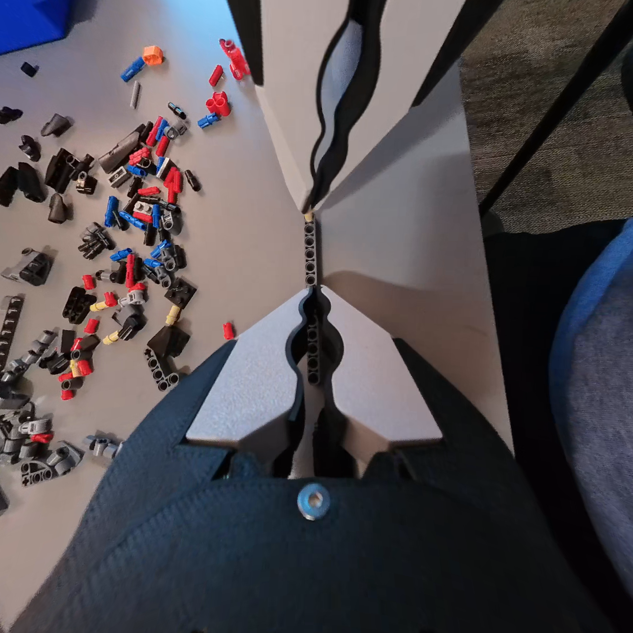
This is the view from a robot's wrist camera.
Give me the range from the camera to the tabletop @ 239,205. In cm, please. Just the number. 18.1
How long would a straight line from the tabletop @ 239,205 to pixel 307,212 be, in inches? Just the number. 2.3
